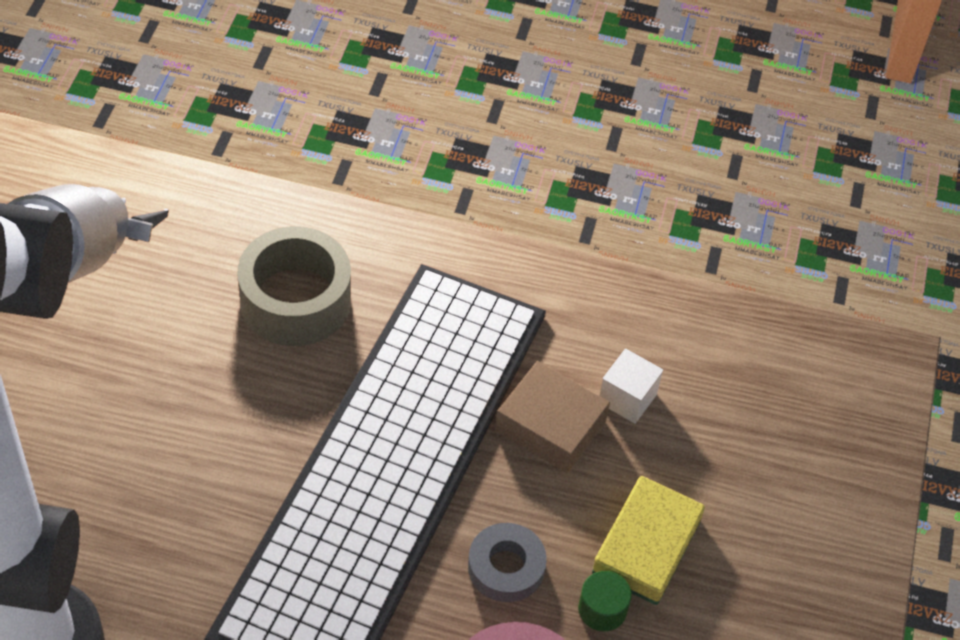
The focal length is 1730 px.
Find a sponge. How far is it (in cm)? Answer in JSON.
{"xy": [650, 538], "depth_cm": 148.1}
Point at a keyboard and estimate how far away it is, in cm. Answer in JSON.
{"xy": [384, 467], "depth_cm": 152.2}
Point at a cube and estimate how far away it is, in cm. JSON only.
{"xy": [631, 385], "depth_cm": 155.6}
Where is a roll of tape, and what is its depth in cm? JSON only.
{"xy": [290, 256], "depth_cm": 164.5}
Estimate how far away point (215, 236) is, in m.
1.680
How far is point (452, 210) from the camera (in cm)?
260.4
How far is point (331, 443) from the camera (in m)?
1.529
